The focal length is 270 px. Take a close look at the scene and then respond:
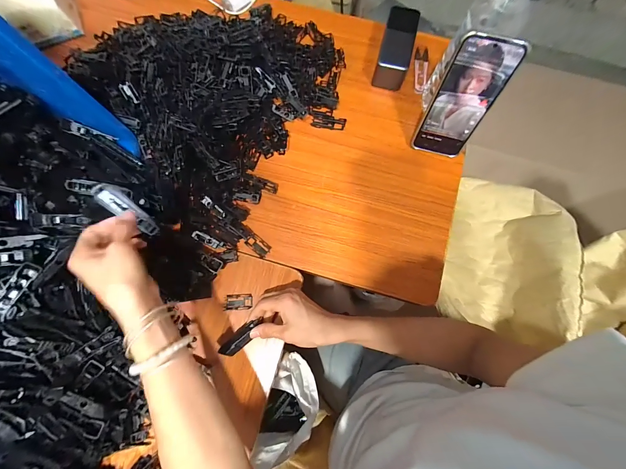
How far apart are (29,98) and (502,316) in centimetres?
108.0

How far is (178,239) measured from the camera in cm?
41.2

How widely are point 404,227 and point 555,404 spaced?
277 mm

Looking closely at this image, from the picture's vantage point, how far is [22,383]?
32.0 centimetres

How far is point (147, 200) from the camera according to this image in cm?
40.1

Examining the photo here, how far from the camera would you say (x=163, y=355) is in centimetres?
26.1

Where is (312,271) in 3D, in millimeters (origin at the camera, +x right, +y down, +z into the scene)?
(0, 58, 413)

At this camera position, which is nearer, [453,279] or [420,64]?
[420,64]

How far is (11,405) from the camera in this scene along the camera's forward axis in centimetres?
30.5

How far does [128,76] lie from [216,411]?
0.507m

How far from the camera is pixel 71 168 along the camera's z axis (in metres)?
0.376

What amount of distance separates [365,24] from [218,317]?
0.589 meters

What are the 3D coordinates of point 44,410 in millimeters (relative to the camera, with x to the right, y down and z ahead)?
(-313, 206, 309)

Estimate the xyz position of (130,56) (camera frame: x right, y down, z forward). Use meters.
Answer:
(-0.292, -0.285, 0.424)

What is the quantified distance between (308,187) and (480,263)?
2.192ft

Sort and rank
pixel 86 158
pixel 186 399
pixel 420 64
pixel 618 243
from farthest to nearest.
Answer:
pixel 618 243 > pixel 420 64 > pixel 86 158 > pixel 186 399

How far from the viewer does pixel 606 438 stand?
0.503 ft

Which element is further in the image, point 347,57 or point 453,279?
point 453,279

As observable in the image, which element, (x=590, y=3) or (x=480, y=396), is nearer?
(x=480, y=396)

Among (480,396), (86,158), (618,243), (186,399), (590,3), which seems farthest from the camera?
(590,3)

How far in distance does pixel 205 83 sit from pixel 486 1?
1.244ft

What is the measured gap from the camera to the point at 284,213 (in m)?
0.430

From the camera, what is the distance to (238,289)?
40.2 centimetres
